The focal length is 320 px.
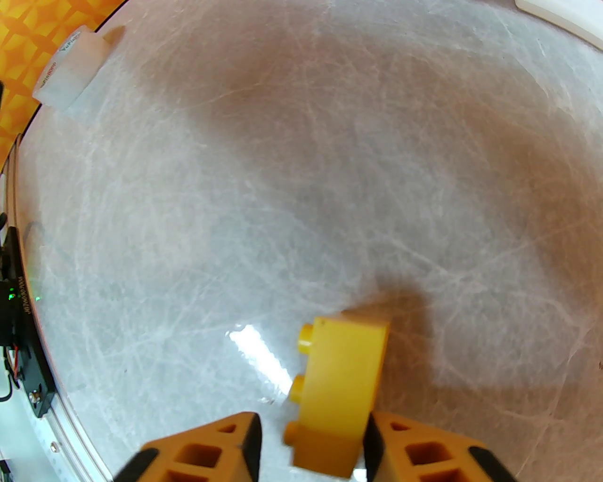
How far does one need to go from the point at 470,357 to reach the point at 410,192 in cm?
6.7

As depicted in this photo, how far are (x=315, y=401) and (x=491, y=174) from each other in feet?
0.346

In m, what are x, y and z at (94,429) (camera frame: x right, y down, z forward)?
(-0.140, 0.114, 0.148)

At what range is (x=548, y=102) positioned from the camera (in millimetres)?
100

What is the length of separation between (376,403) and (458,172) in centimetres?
9.5

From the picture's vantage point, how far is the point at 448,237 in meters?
0.109

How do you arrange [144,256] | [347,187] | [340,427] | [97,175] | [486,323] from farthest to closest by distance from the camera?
[97,175] → [144,256] → [347,187] → [486,323] → [340,427]

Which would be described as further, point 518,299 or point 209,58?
point 209,58

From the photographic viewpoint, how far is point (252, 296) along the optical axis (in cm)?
12.8

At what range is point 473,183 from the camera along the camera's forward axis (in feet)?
0.356

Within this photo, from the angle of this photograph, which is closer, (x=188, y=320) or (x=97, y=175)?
(x=188, y=320)

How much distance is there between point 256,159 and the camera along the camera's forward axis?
13.8 centimetres

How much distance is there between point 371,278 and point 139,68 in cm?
23.7

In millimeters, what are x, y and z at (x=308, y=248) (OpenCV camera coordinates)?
(2, -4, 124)

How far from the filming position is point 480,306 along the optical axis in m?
0.102

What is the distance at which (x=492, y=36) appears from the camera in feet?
0.369

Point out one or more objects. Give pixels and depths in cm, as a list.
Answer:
- tape roll (71, 71): 18.5 cm
- yellow lego (338, 390): 8.1 cm

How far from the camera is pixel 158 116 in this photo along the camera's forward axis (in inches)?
6.55
